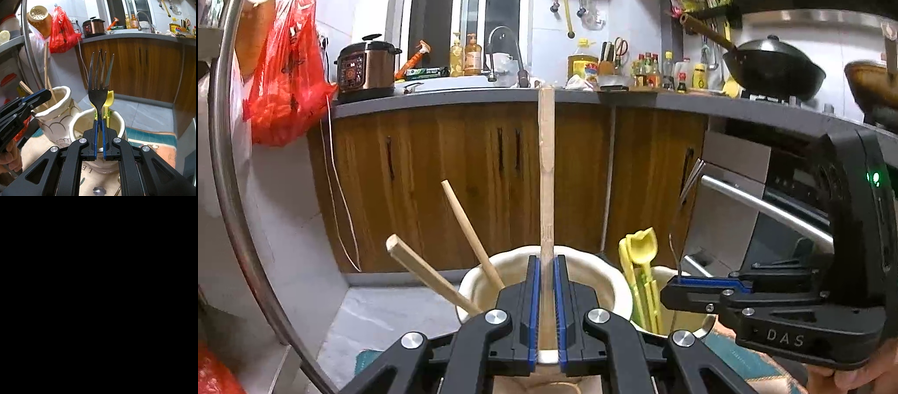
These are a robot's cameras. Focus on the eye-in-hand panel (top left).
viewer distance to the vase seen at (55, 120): 12.5 cm
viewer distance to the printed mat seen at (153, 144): 17.7 cm
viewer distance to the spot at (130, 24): 98.2 cm
